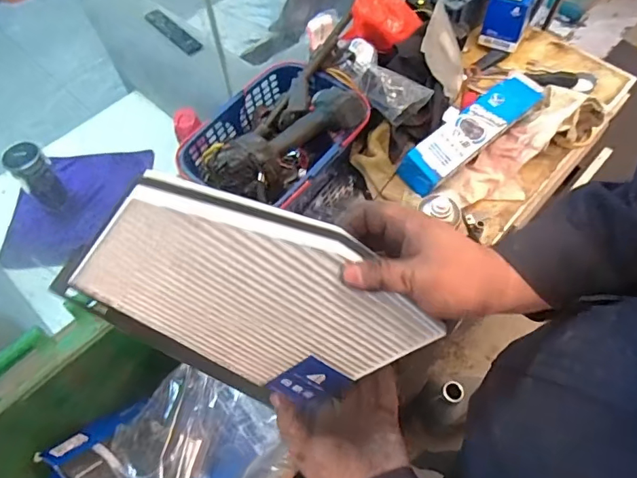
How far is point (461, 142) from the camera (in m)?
0.844
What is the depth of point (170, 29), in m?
1.146
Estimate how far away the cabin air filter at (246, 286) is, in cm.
43.4
